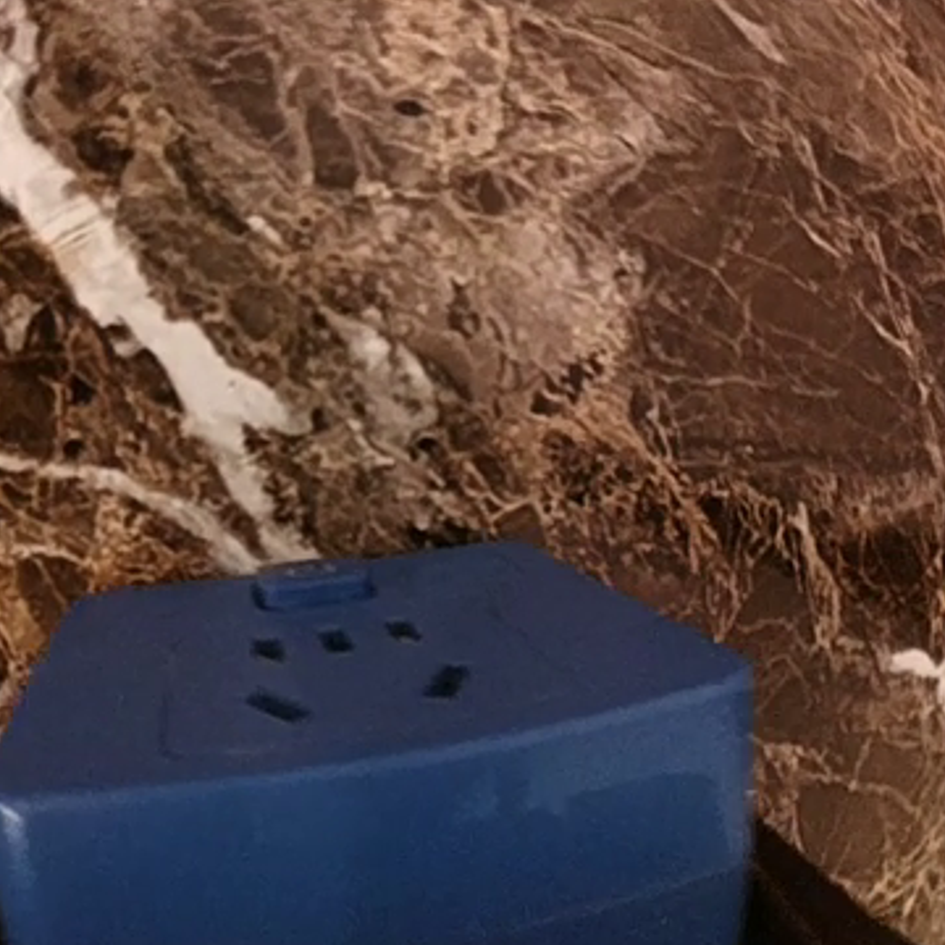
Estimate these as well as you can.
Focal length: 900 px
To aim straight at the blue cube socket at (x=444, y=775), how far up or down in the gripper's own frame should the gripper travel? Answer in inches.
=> 1.4 in up
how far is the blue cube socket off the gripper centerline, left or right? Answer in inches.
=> 0.3 in to the right
